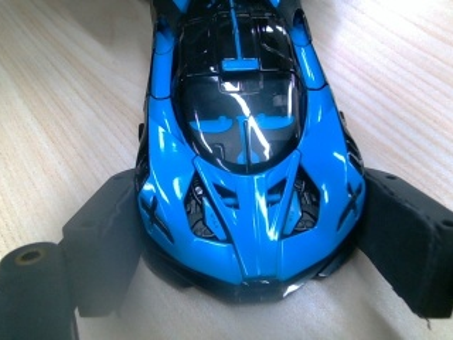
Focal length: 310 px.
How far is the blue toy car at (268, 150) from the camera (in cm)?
8.3
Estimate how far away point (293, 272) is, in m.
0.08
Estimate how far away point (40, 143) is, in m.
0.12
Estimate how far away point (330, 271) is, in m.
0.10
